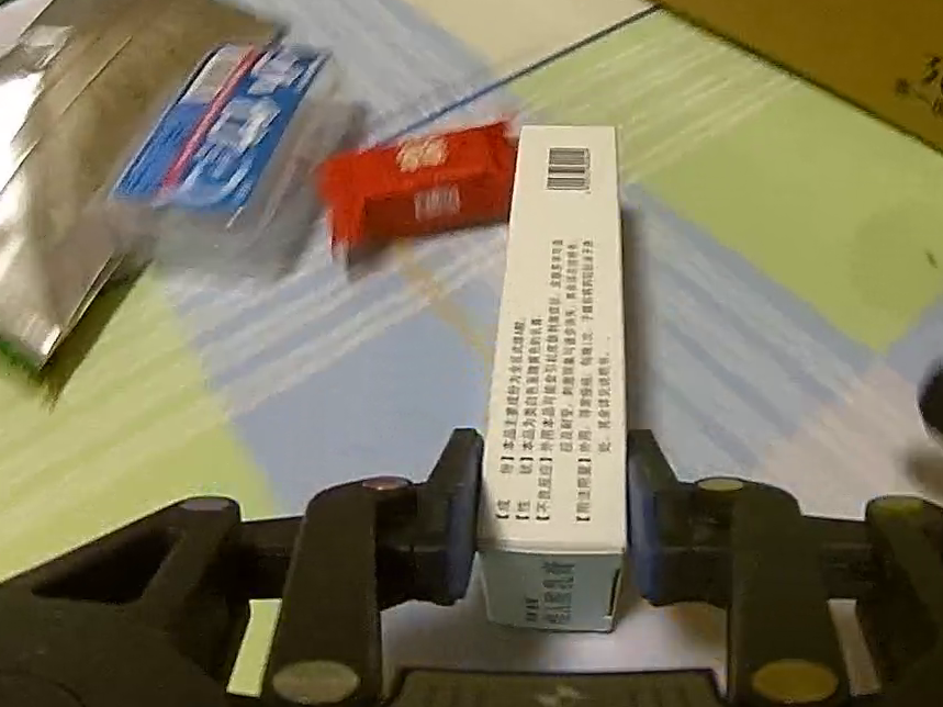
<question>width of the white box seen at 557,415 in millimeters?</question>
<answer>24</answer>
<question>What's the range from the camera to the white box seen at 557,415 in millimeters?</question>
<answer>144</answer>
